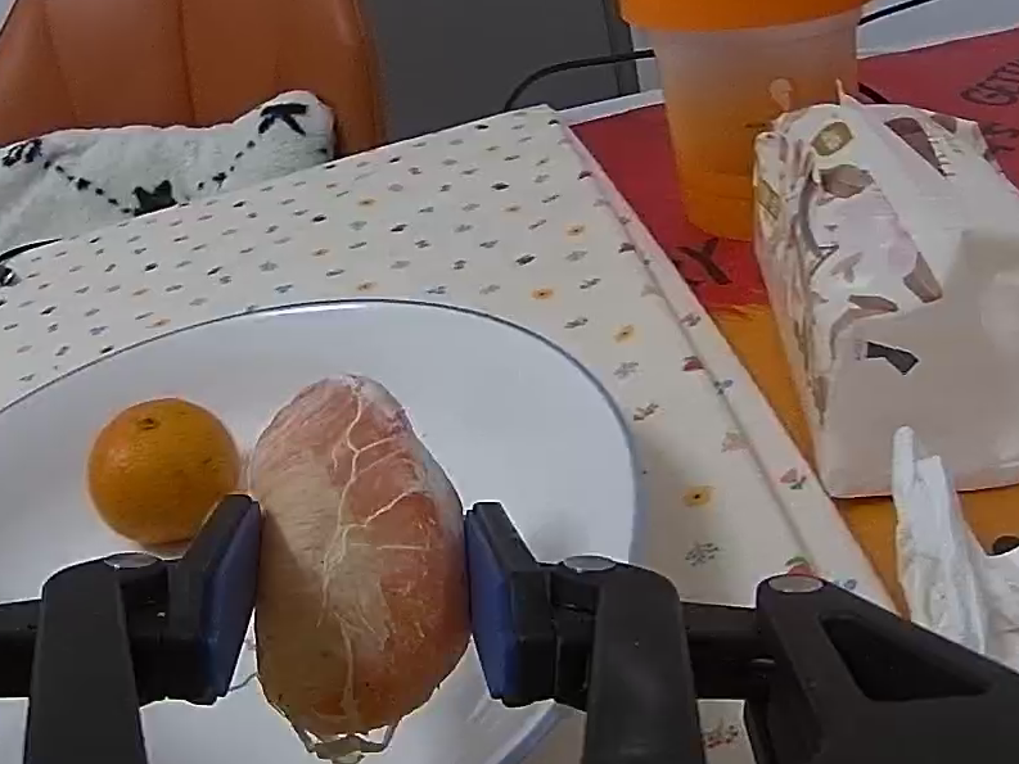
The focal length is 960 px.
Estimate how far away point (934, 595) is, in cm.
15.2
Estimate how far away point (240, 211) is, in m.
0.508
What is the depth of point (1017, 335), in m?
0.186
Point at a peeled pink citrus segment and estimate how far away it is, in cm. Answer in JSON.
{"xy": [361, 560], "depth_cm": 12.7}
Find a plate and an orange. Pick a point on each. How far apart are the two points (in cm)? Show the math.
Plate: at (470, 367), depth ≈ 25.3 cm
Orange: at (162, 470), depth ≈ 24.2 cm
Offset across the image ≈ 8.4 cm
Depth offset = 25.3 − 24.2 = 1.1 cm
Total distance = √(offset across the image² + depth offset²) = √(8.4² + 1.1²) = 8.5 cm
